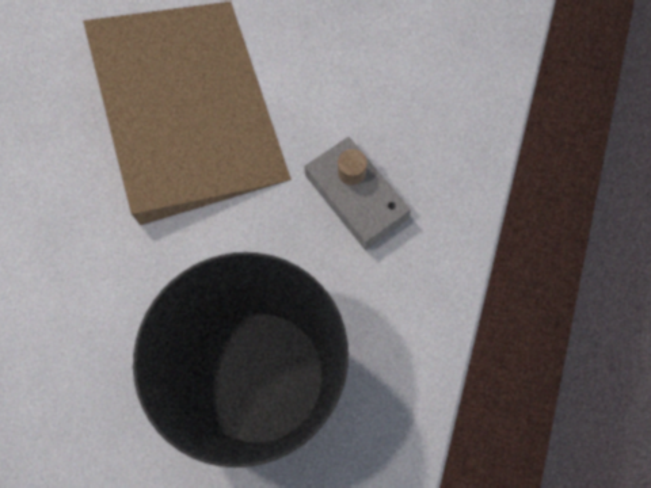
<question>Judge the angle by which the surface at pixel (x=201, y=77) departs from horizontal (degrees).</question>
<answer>11°</answer>
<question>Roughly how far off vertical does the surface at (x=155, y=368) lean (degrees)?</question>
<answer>9°</answer>
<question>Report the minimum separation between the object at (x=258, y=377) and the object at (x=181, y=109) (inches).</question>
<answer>2.9 inches</answer>
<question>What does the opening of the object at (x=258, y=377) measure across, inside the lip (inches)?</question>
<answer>4.0 inches</answer>
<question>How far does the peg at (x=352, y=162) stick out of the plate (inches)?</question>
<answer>0.6 inches</answer>
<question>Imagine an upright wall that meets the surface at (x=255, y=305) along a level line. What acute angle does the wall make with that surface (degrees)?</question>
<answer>14°</answer>
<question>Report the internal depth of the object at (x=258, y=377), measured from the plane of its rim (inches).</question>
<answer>3.0 inches</answer>
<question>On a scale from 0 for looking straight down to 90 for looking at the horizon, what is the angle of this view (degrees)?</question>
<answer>19°</answer>
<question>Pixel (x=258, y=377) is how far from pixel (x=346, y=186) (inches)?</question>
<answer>5.1 inches</answer>
